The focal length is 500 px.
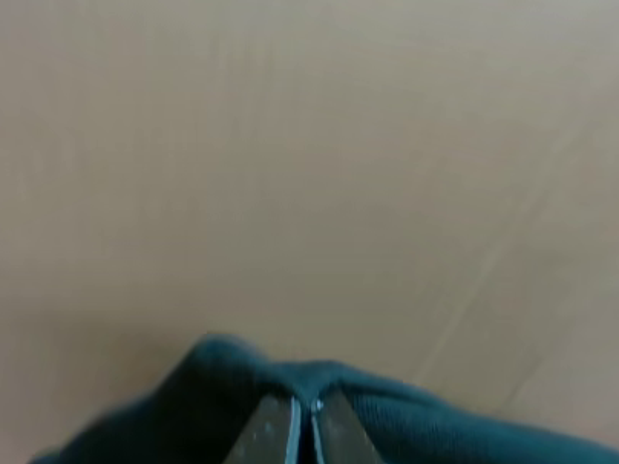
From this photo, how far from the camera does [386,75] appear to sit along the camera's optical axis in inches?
13.08

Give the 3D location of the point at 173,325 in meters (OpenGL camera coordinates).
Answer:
(-0.116, -0.079, -0.425)

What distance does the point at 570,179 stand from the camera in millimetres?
406

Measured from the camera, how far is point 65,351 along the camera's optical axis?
422 millimetres

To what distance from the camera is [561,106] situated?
36.7 cm

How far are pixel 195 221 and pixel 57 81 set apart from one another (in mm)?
130

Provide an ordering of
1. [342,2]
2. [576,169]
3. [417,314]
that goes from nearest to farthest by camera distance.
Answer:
[342,2], [576,169], [417,314]

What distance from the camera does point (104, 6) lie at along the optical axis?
0.282 metres

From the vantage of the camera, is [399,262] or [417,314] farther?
[417,314]

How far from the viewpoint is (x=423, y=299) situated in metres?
0.454

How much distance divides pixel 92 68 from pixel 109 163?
0.211 ft

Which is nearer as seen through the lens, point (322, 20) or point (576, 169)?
point (322, 20)

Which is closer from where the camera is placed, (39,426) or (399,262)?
(399,262)

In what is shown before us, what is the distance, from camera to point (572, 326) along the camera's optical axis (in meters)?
0.511

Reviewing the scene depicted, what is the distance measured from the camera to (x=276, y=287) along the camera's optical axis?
0.419 metres

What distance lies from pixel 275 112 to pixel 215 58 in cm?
5.2

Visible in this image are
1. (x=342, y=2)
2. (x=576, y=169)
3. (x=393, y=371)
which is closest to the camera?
(x=342, y=2)

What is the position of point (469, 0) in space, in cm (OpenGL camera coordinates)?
(10.2, 14.7, -31.2)

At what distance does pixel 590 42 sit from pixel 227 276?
0.318m

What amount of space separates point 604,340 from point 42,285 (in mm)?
549

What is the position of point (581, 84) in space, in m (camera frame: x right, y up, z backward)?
(0.198, 0.107, -0.359)

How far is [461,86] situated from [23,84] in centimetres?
28.6

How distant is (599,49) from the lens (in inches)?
13.62
